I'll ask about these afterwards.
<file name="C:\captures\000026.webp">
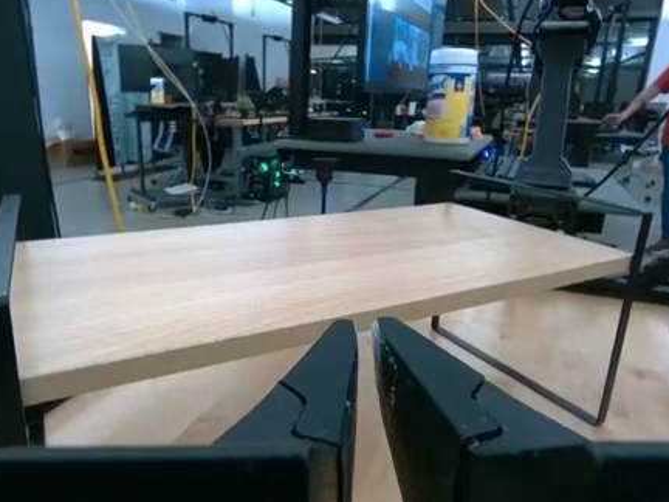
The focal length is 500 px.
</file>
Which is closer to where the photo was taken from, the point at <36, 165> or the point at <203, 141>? The point at <36, 165> is in front.
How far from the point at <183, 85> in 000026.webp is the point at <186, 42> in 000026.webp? Looks like 0.46 m.
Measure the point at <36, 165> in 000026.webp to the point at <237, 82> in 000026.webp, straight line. roughly 2.77 m
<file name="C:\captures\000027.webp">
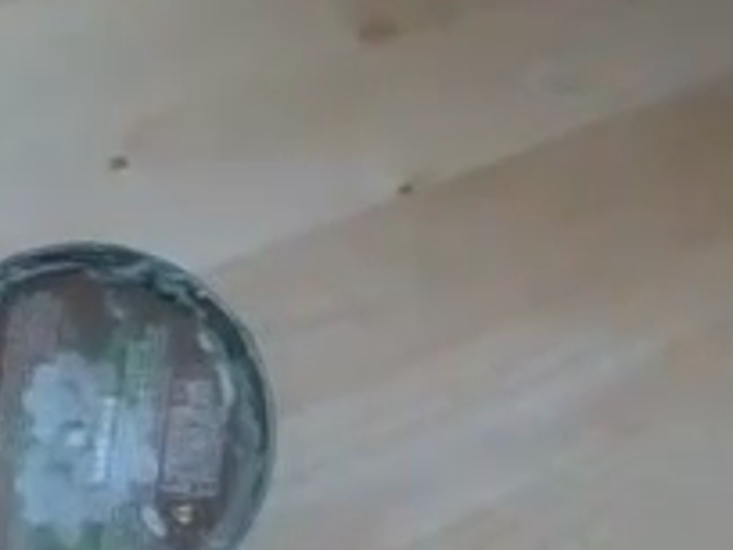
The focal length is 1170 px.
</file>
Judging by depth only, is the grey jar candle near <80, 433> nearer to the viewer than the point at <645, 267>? yes
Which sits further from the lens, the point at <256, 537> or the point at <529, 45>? The point at <529, 45> is more distant.
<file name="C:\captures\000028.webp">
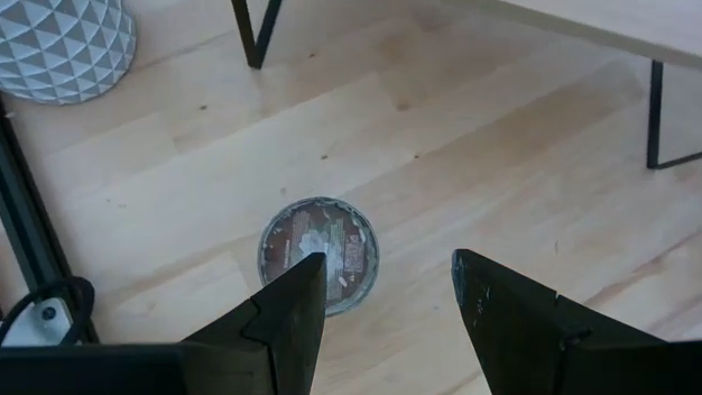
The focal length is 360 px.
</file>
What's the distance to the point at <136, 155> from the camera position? It's about 0.32 m away.
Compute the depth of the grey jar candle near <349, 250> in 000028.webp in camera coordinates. About 0.23 m.
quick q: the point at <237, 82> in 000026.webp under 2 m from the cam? no
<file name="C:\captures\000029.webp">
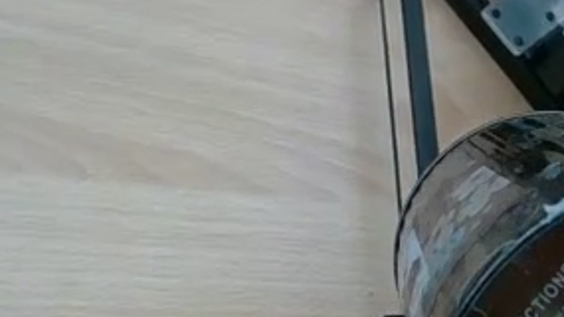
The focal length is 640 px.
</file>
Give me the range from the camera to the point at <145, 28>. The camera is 0.30 m from the point at <145, 28>.
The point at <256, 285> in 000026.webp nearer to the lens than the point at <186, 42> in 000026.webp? yes
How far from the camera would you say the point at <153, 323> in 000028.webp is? Looks like 0.29 m.
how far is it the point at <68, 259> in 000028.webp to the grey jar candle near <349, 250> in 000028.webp approx 0.24 m
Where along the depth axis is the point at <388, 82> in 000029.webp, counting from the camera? The camera is 0.33 m from the point at <388, 82> in 000029.webp.
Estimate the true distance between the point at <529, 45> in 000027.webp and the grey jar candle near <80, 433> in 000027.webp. Estimated: 0.21 m.
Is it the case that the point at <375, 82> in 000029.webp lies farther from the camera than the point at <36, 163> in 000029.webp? yes
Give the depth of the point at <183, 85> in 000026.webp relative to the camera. That's 4.79 m.
